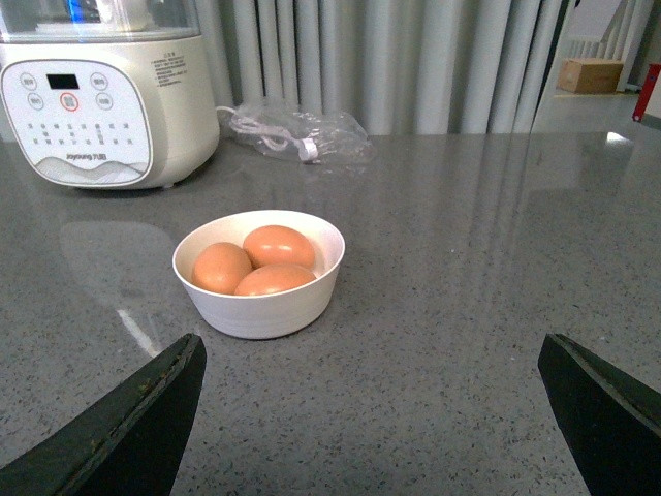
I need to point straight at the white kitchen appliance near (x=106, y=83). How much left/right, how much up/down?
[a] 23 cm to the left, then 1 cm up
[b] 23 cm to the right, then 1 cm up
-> a
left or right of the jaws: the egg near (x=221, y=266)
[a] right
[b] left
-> b
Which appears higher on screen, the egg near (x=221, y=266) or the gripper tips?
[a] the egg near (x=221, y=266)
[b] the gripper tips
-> a
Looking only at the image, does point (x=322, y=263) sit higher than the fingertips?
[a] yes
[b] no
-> a
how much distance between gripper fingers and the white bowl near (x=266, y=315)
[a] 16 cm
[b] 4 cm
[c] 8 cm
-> a
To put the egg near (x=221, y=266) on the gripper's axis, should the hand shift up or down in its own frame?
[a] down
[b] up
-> a
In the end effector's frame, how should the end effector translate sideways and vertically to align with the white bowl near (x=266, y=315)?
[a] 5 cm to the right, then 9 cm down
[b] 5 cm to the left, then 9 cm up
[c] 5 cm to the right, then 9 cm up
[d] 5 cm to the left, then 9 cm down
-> d
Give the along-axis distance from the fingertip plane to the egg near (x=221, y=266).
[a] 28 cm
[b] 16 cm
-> b
